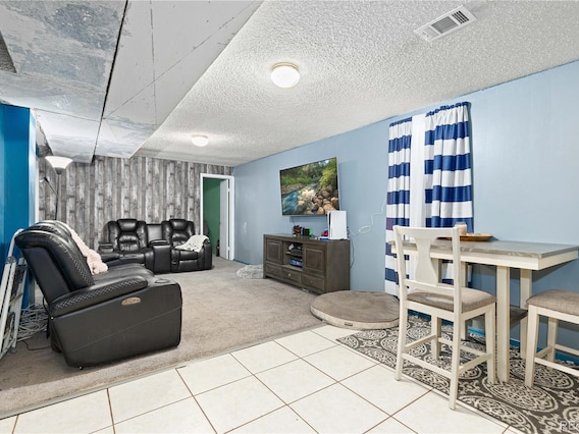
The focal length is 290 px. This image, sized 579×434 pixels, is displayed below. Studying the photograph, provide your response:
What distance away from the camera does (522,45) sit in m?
1.97

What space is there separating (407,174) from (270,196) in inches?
121

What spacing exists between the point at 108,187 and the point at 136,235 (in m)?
1.13

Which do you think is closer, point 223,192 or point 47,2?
point 47,2

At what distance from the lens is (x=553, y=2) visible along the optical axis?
1.57 meters

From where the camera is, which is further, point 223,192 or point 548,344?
point 223,192

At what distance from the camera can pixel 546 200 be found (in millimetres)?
2290

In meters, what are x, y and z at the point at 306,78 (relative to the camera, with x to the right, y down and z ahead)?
(0.15, -1.20, 2.56)

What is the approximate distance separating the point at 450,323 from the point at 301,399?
1.97 metres

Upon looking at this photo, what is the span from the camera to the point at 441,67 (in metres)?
2.30

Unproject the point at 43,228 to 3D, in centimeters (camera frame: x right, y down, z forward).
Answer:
(-174, 8, 215)

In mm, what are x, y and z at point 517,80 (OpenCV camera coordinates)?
(1948, -1162, 2444)

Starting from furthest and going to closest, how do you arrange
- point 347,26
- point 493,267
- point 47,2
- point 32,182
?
1. point 32,182
2. point 493,267
3. point 347,26
4. point 47,2

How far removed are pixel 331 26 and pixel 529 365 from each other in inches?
95.9

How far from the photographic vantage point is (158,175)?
6371mm

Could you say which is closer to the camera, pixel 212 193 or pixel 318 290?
pixel 318 290

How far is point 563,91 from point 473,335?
7.05 ft

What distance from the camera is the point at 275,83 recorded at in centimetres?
241

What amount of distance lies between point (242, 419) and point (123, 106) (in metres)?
2.71

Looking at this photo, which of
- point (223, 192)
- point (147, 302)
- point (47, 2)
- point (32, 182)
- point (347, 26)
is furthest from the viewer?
point (223, 192)

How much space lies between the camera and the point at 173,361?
216cm

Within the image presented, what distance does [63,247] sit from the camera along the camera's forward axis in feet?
6.66

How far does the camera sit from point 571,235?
2.17 meters
